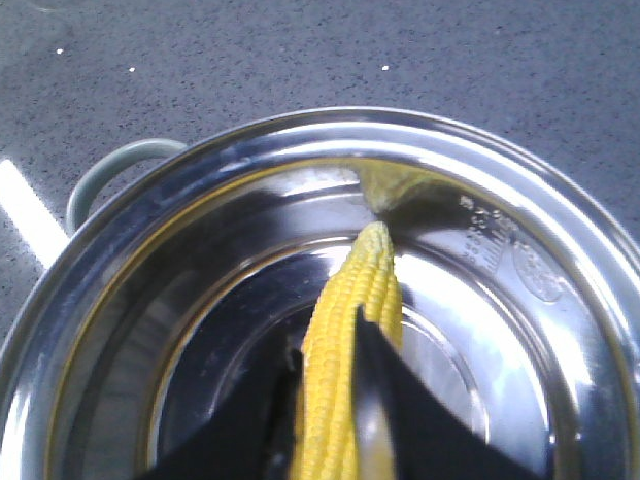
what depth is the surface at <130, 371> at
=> 22.7 cm.
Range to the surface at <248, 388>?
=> It's about 8.7 cm away.
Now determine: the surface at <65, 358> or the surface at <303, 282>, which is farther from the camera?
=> The surface at <303, 282>, by depth.
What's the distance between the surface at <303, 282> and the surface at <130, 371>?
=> It's about 9.3 cm.
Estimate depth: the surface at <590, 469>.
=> 18.5 cm from the camera.
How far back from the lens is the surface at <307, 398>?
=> Close to 13.8 cm.
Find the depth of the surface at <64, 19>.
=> 50.0 cm.
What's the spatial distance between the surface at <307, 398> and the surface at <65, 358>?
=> Straight line: 11.1 cm.
